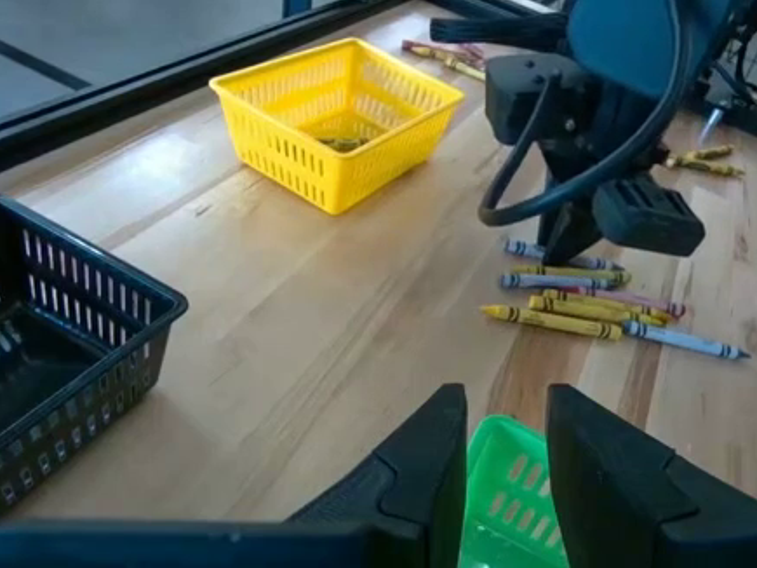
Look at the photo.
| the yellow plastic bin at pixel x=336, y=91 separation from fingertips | 42.1 cm |
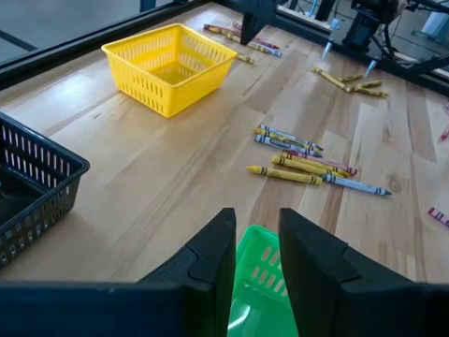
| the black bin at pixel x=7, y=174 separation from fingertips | 26.6 cm |
